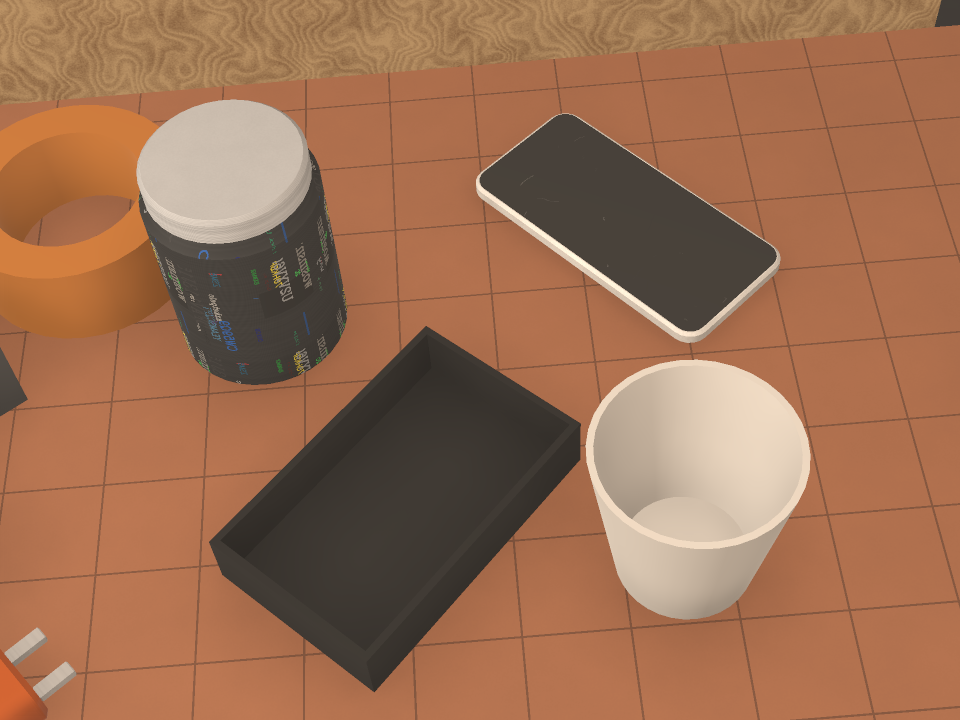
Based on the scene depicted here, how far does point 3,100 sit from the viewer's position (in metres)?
1.320

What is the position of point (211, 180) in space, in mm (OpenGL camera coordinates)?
(-116, 77, -645)

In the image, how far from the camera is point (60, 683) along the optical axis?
0.629 meters

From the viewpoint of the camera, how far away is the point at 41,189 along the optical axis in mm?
788

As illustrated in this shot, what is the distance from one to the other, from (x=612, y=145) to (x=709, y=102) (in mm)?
67

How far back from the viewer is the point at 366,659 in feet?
2.000

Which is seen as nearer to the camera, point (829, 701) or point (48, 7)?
point (829, 701)

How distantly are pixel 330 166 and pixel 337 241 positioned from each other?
5.4 centimetres

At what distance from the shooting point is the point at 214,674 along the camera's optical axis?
642 mm

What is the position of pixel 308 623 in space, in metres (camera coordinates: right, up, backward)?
(-0.072, -0.110, -0.628)

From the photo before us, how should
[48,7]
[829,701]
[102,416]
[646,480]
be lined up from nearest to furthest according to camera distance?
[829,701] < [646,480] < [102,416] < [48,7]

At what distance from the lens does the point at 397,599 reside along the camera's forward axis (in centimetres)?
65.5

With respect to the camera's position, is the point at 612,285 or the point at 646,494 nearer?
the point at 646,494

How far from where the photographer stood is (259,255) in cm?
64.8

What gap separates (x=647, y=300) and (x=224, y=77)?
69.0cm

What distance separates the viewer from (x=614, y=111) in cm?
82.5

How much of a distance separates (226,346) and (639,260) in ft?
0.688
